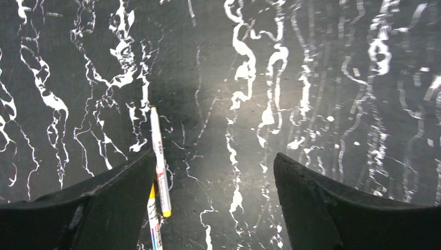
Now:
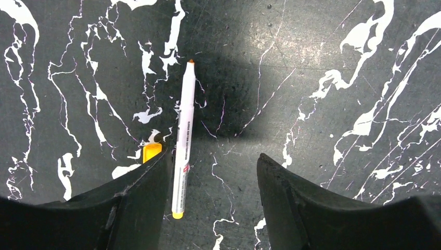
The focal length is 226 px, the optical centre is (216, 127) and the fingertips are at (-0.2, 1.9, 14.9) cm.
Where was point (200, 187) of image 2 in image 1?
[183, 188]
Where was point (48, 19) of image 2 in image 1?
[73, 103]
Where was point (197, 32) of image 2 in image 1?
[157, 90]
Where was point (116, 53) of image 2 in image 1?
[114, 112]
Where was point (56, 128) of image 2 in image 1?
[80, 171]
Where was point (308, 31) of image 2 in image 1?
[216, 75]
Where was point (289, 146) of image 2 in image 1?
[230, 142]
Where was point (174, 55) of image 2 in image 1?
[148, 106]
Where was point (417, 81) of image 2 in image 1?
[284, 86]
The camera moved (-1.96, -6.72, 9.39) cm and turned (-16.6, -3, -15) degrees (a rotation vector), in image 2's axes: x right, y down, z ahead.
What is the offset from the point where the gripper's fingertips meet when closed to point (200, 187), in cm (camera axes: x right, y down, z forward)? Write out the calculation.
Same point in image 1: (183, 188)
Lens distortion: small
Corrected for the turn = (183, 188) rotated by (16.6, 3, 15) degrees = (190, 113)
Shift in y = 113 - 187 = -74 px
Pixels from centre = 113 - 127 = -14 px
Depth = (focal length * move down - pixels from centre * move ahead) / shift = (226 * (-6.72) - (-14) * 9.39) / (-74) = (-1518.72 - (-131.46)) / (-74) = -1387.26 / (-74) = 18.7 cm
Right of the camera = (x - centre x) * depth / focal length = (200 - 216) * 18.7 / 226 = -1.3 cm
Down from the camera = (y - centre y) * depth / focal length = (187 - 127) * 18.7 / 226 = 5.0 cm
Offset = (right, down, depth) - fingertips = (-1.3, 5.0, 18.7) - (-0.2, 1.9, 14.9) = (-1.1, 3.1, 3.8) cm
Between the fingers? no
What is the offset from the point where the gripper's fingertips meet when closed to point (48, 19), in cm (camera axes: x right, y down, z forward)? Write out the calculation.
Same point in image 1: (73, 103)
Lens distortion: small
Corrected for the turn = (73, 103) rotated by (16.6, 3, 15) degrees = (96, -3)
Shift in x = 96 - 48 = 48 px
Pixels from centre = 96 - 216 = -120 px
Depth = (focal length * move right - pixels from centre * move ahead) / shift = (226 * (-1.96) - (-120) * 9.39) / 48 = (-442.96 - (-1126.8)) / 48 = 683.84 / 48 = 14.2 cm
Right of the camera ~ -10.8 cm
Down from the camera ~ -7.0 cm
Offset = (right, down, depth) - fingertips = (-10.8, -7.0, 14.2) - (-0.2, 1.9, 14.9) = (-10.6, -8.9, -0.7) cm
Between the fingers? no
